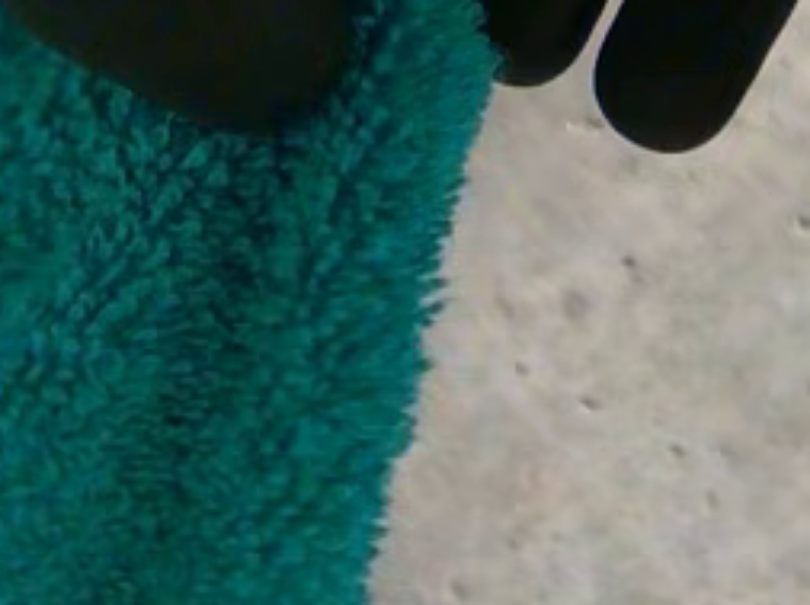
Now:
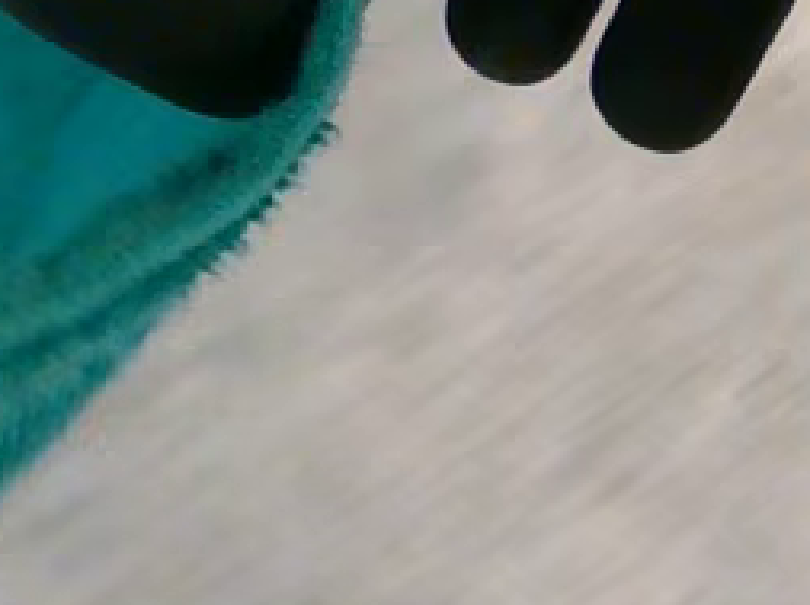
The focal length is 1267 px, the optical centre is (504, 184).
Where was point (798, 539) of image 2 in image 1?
out of view
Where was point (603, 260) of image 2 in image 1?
out of view
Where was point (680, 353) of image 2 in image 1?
out of view
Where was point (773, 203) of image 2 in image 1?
out of view
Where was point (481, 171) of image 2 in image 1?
out of view
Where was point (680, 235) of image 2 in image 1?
out of view
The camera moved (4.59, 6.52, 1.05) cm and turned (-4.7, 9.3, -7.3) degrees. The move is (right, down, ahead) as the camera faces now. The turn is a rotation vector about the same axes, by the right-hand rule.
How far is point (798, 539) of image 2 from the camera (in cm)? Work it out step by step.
In image 1: out of view, so can't triangulate
Estimated depth ≈ 48.6 cm
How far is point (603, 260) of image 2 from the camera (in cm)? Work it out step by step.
In image 1: out of view, so can't triangulate
Estimated depth ≈ 49.9 cm
